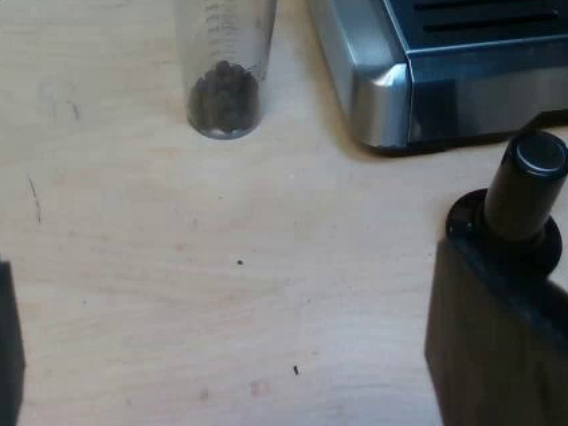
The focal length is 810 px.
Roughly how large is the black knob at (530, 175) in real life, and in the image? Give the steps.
Real span ≈ 5.1 cm
Endpoints: (502, 239), (549, 133)
Span in pixels = sqrt((549 - 502)^2 + (239 - 133)^2) = 116 px
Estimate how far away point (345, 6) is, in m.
0.409
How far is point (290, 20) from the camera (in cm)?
48.0
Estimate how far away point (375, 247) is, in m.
0.381
